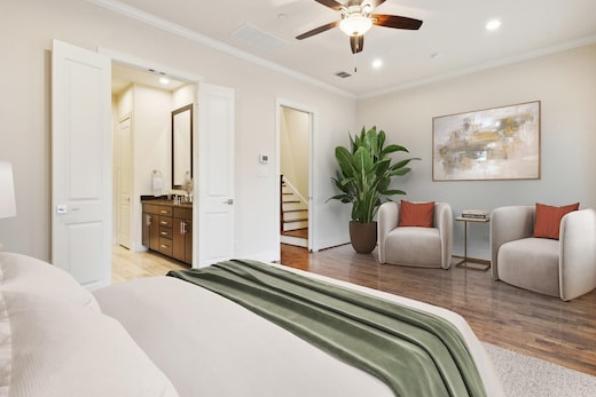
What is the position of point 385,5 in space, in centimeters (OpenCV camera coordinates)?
(87, -191, 302)

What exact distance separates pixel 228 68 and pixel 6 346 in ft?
12.8

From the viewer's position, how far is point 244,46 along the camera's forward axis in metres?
3.92

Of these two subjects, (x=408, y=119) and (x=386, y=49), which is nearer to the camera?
(x=386, y=49)

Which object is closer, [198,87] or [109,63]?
[109,63]

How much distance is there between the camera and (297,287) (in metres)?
1.54

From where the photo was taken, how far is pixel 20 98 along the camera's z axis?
259 centimetres

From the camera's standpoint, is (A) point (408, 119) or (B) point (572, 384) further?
(A) point (408, 119)

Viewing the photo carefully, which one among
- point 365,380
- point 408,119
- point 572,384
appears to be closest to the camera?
point 365,380

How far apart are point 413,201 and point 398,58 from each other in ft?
7.55

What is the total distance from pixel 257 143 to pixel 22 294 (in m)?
3.61

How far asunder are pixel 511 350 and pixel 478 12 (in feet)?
10.1

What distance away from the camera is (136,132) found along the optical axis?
5.39 metres

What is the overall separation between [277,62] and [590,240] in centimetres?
421

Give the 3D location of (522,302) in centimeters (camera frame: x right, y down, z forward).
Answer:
(210, 98, 288)

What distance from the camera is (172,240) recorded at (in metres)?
4.61

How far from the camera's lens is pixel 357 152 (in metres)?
4.94

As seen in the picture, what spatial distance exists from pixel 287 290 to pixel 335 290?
23 centimetres

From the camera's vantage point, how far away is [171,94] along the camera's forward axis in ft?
19.0

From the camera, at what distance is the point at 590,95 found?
3591 mm

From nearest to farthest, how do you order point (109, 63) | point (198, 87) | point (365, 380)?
point (365, 380), point (109, 63), point (198, 87)

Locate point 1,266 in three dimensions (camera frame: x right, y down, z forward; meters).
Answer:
(-1.10, 0.25, 1.22)

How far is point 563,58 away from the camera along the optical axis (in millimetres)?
3763
